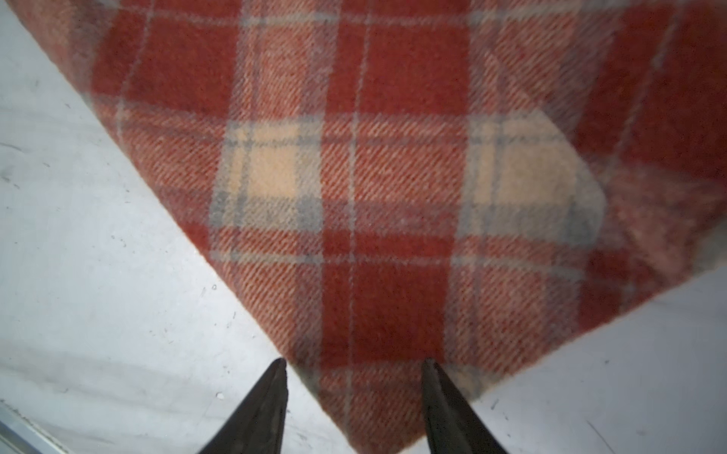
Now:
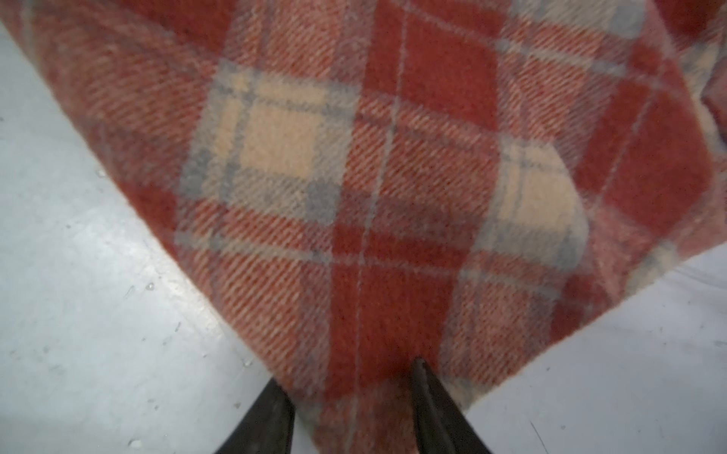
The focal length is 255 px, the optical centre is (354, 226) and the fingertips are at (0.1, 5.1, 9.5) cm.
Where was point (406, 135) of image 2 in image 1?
[366, 145]
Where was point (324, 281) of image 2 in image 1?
[316, 278]
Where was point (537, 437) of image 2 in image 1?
[600, 440]
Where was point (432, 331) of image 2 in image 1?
[433, 319]
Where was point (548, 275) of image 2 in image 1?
[561, 254]
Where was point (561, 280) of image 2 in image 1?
[581, 258]
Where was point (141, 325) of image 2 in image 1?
[212, 314]
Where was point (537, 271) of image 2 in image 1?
[545, 250]
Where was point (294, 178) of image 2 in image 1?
[285, 199]
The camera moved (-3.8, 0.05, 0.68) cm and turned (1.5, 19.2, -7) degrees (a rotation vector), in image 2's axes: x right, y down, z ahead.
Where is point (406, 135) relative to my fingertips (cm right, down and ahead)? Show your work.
In image 1: (366, 145)
Lens distortion: small
Corrected for the turn = (366, 145) rotated by (-1.5, -19.2, 7) degrees = (289, 146)
Disparity in x = 289 - 406 = -117 px
Pixels from centre = 289 - 354 = -65 px
Depth = (focal length · move right - pixels from centre · move ahead) / disparity = (255 · (-3.8) - (-65) · 0.68) / (-117) = (-969 - (-44.2)) / (-117) = -924.8 / (-117) = 7.9 cm
Right of the camera = (x - centre x) · depth / focal length = (406 - 354) · 7.9 / 255 = 1.6 cm
Down from the camera = (y - centre y) · depth / focal length = (135 - 226) · 7.9 / 255 = -2.8 cm
From the fingertips = (right, down, depth) - fingertips = (1.6, -2.8, 7.9) - (0.1, 5.1, 9.5) = (1.5, -7.9, -1.6) cm
Between the fingers? no
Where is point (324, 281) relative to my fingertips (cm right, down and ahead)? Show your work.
In image 1: (316, 278)
Lens distortion: small
Corrected for the turn = (316, 278) rotated by (-1.5, -19.2, 7) degrees = (212, 280)
Disparity in x = 212 - 324 = -112 px
Pixels from centre = 212 - 354 = -142 px
Depth = (focal length · move right - pixels from centre · move ahead) / disparity = (255 · (-3.8) - (-142) · 0.68) / (-112) = (-969 - (-96.56)) / (-112) = -872.44 / (-112) = 7.8 cm
Right of the camera = (x - centre x) · depth / focal length = (324 - 354) · 7.8 / 255 = -0.9 cm
Down from the camera = (y - centre y) · depth / focal length = (281 - 226) · 7.8 / 255 = 1.7 cm
From the fingertips = (right, down, depth) - fingertips = (-0.9, 1.7, 7.8) - (0.1, 5.1, 9.5) = (-1.0, -3.4, -1.7) cm
Between the fingers? no
